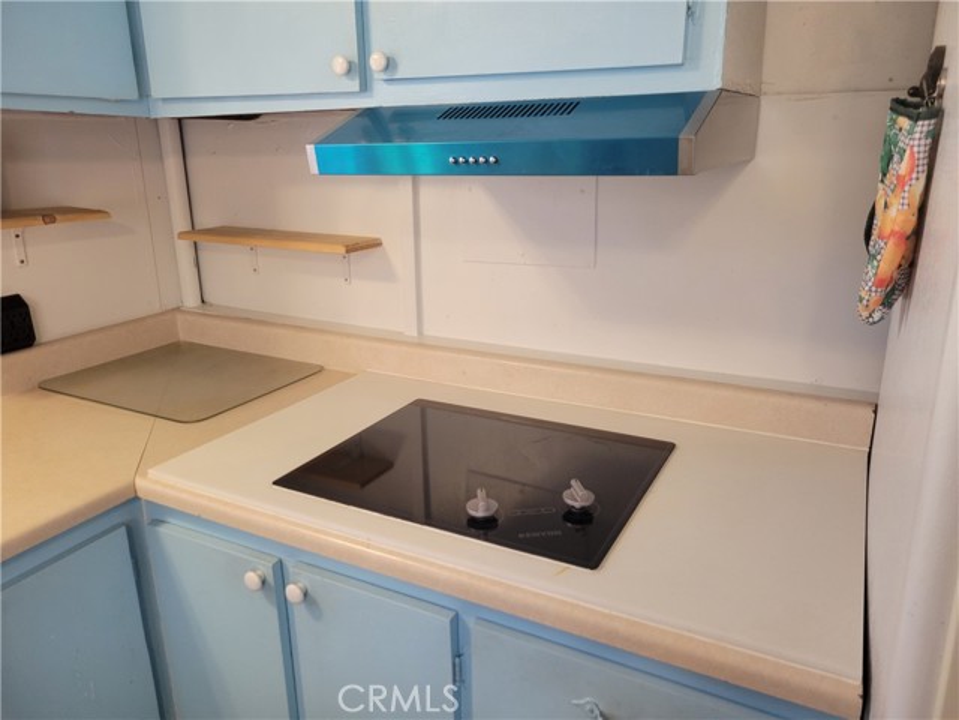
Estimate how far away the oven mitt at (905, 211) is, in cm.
87.9
